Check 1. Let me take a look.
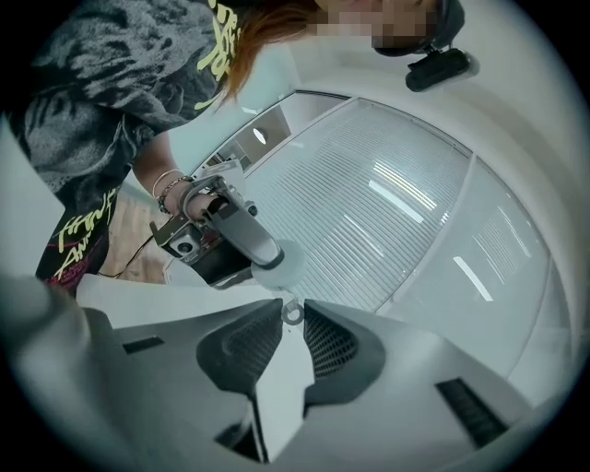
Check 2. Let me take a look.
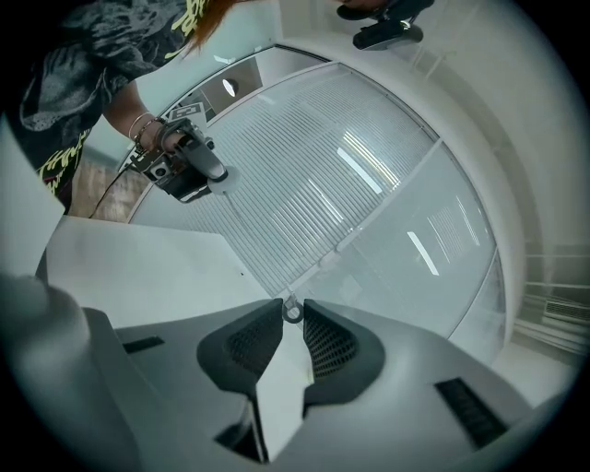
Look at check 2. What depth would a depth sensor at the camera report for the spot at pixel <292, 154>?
0.661 meters
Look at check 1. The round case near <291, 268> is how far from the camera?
0.117 meters
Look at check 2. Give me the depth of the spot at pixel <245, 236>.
0.629 meters
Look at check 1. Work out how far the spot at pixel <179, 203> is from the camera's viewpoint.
0.149 meters
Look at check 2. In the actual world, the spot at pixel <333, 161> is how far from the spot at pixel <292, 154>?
0.216 meters
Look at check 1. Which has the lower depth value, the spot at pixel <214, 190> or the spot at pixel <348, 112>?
the spot at pixel <214, 190>
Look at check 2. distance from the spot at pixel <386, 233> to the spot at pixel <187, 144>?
0.760 meters
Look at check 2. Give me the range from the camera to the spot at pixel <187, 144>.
0.154 meters
